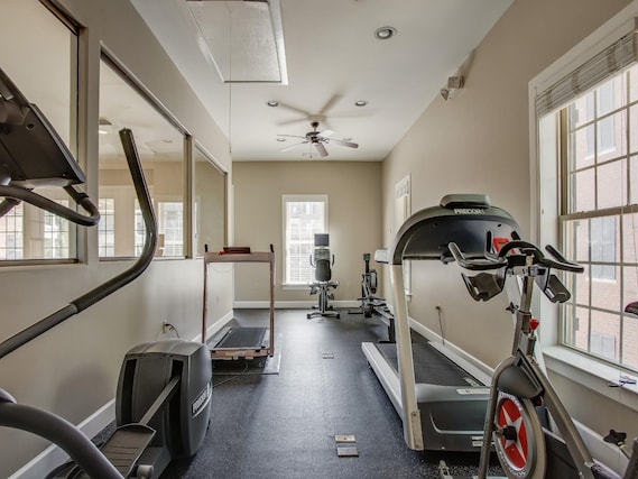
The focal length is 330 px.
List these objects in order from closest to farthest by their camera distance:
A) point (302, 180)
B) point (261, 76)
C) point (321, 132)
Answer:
1. point (261, 76)
2. point (321, 132)
3. point (302, 180)

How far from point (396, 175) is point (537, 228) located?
12.4 feet

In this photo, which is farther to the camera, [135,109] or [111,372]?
[135,109]

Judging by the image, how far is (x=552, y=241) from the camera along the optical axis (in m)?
2.27

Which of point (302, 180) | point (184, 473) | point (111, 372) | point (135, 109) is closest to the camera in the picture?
point (184, 473)

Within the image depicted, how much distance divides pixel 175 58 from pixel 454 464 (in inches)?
158

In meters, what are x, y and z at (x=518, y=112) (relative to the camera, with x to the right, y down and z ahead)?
(1.49, -0.95, 2.52)

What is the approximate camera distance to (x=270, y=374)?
3131 mm

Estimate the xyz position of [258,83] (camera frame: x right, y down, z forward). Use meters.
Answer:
(-0.69, -1.76, 3.66)

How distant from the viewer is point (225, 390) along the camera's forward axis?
2.76 m

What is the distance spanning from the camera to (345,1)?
249 centimetres

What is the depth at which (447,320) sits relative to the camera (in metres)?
3.78

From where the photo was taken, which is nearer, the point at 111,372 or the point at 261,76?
the point at 111,372

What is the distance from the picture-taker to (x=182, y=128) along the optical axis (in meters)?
3.62

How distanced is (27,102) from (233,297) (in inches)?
248

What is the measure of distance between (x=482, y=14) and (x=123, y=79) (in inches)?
114

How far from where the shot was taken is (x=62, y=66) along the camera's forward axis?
75.7 inches

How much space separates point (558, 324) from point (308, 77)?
3208 millimetres

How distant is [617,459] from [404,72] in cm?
346

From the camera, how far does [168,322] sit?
123 inches

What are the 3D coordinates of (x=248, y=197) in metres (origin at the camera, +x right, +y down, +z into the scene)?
(-1.50, -0.87, 6.79)

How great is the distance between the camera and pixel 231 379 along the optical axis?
299 cm
